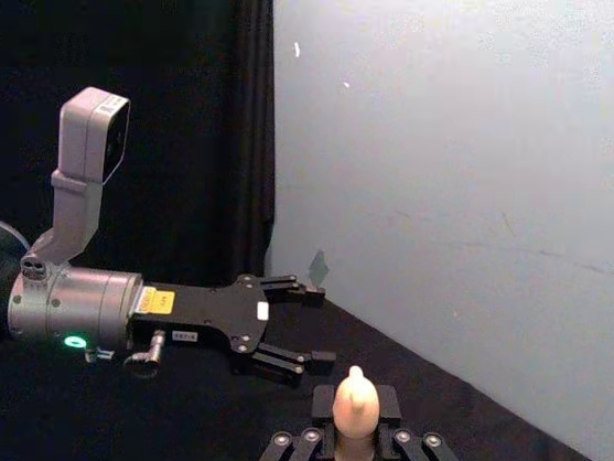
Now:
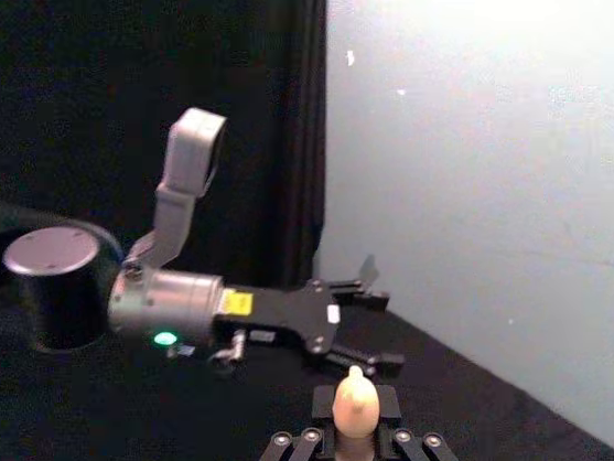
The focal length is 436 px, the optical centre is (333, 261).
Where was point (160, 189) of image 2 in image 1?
[55, 175]
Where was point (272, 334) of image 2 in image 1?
[196, 334]
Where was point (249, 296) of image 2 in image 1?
[171, 294]
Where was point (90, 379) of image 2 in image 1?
[8, 390]
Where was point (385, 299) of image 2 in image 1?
[320, 294]
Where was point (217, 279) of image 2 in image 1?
[134, 277]
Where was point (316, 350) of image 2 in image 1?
[242, 349]
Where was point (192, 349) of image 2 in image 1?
[111, 352]
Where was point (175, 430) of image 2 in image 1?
[100, 440]
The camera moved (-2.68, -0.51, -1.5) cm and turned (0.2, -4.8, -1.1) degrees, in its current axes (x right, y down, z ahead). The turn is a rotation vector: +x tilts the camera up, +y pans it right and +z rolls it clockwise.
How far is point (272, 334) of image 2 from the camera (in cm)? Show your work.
In image 1: (196, 334)
Lens distortion: small
Corrected for the turn = (196, 334) rotated by (-0.2, 4.8, 1.1) degrees = (234, 332)
Disparity in x = 234 − 272 = -38 px
Pixels from centre = 234 − 333 = -99 px
Depth = (focal length × move right − pixels from centre × move ahead) ÷ disparity = (436 × (-2.68) − (-99) × (-1.5)) ÷ (-38) = (-1168.48 − 148.5) ÷ (-38) = -1316.98 ÷ (-38) = 34.7 cm
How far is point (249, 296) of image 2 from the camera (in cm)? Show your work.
In image 1: (171, 294)
Lens distortion: small
Corrected for the turn = (171, 294) rotated by (-0.2, 4.8, 1.1) degrees = (211, 292)
Disparity in x = 211 − 249 = -38 px
Pixels from centre = 211 − 333 = -122 px
Depth = (focal length × move right − pixels from centre × move ahead) ÷ disparity = (436 × (-2.68) − (-122) × (-1.5)) ÷ (-38) = (-1168.48 − 183) ÷ (-38) = -1351.48 ÷ (-38) = 35.6 cm
